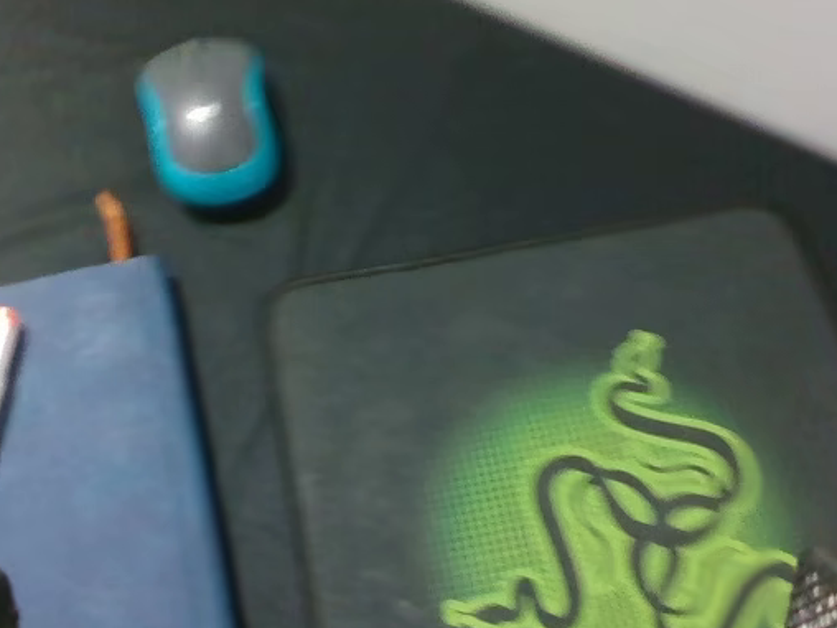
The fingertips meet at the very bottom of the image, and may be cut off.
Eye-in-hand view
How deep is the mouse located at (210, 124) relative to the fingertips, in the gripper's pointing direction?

372 mm

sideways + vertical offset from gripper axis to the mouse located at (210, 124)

left 66 mm, up 2 mm

